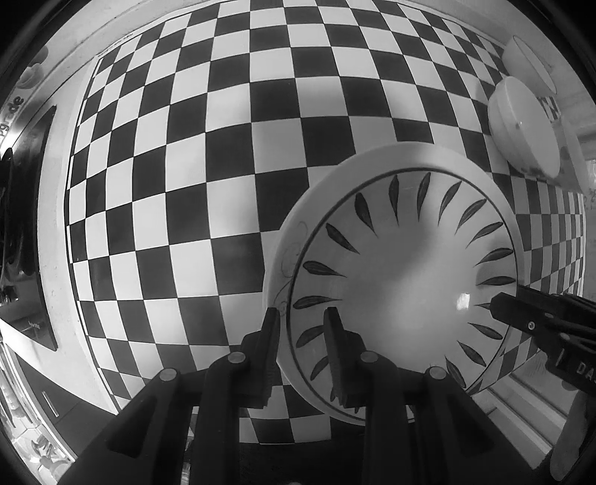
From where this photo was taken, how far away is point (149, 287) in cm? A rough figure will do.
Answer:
Roughly 15 centimeters.
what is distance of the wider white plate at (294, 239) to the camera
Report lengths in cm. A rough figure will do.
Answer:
Roughly 12 centimeters.
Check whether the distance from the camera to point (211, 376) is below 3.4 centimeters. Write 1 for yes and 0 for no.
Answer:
0
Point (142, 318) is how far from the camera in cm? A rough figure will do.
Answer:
Roughly 16 centimeters.
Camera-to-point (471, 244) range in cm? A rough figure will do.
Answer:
Roughly 13 centimeters.
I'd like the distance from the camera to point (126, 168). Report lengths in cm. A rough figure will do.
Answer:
Roughly 15 centimeters.
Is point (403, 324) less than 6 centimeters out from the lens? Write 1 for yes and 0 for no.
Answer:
0
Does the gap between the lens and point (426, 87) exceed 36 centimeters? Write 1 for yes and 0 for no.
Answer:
0
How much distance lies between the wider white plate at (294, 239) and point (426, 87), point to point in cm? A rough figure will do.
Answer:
Roughly 19 centimeters.
